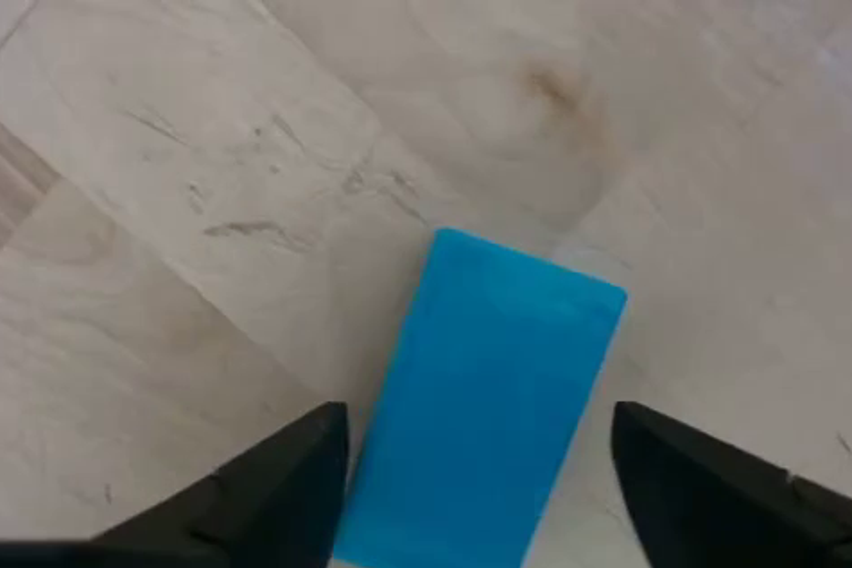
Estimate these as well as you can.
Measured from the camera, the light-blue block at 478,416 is 100 millimeters away.
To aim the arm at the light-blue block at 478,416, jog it 1 millimeter left and 6 millimeters up.
